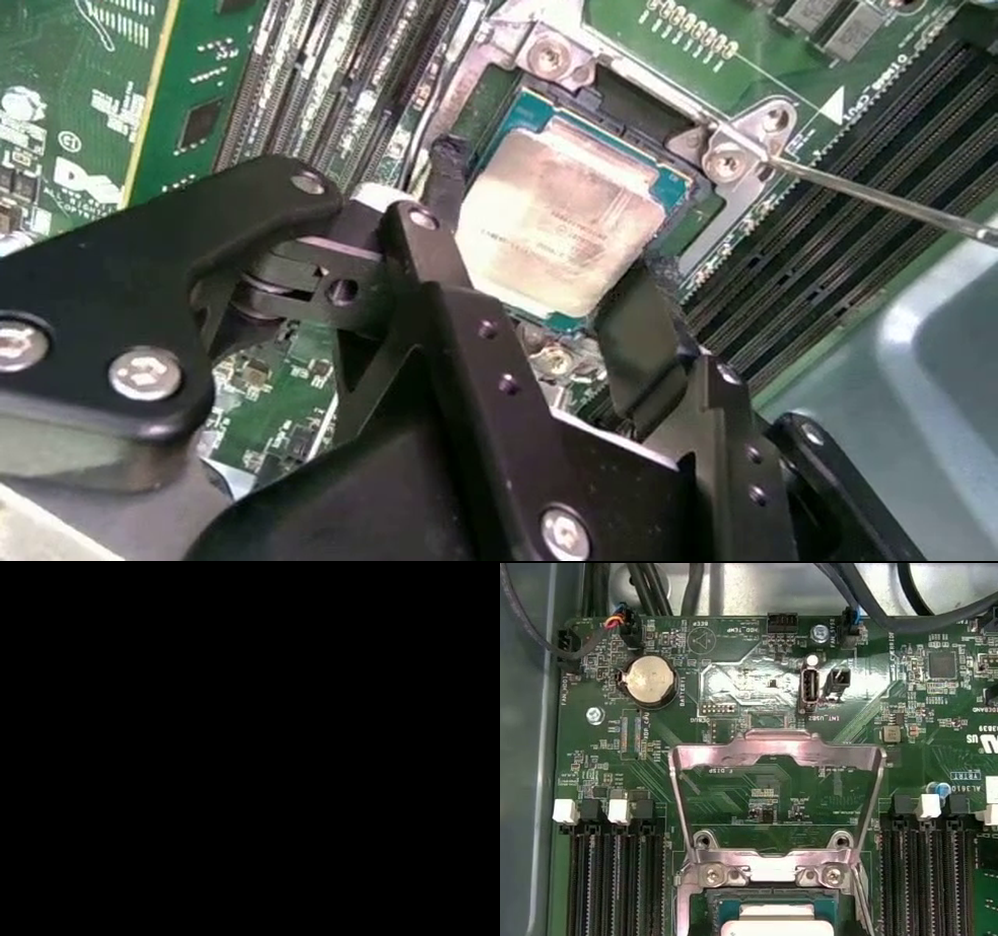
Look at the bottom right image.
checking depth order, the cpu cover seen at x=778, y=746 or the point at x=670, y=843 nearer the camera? cpu cover seen at x=778, y=746
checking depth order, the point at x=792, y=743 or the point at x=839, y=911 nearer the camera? point at x=792, y=743
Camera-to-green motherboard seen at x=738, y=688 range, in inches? 6.7
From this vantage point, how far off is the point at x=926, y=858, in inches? 6.1
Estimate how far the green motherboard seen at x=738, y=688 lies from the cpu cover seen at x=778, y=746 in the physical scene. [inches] 2.7
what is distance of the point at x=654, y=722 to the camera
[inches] 6.7
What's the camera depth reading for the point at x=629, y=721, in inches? 6.7
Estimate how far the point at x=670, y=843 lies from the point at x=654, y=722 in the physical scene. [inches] 2.0
